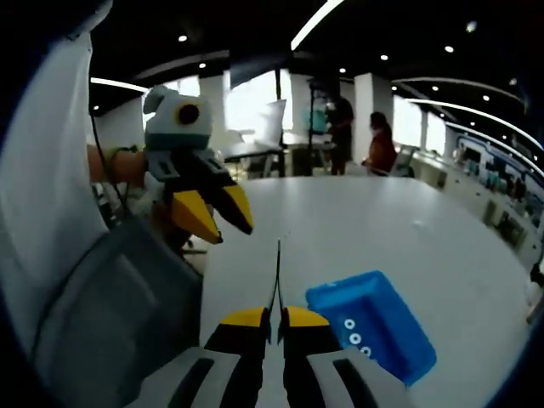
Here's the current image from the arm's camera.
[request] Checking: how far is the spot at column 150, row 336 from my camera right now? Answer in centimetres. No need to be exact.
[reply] roughly 16 cm
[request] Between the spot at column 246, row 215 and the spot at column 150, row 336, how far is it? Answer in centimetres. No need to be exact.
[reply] roughly 21 cm
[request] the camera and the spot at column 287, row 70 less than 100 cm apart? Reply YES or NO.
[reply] NO
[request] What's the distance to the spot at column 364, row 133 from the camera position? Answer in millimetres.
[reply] roughly 3141 mm
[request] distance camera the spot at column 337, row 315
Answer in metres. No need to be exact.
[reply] roughly 0.22 m
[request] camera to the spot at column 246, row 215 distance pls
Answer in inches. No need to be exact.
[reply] roughly 6 in
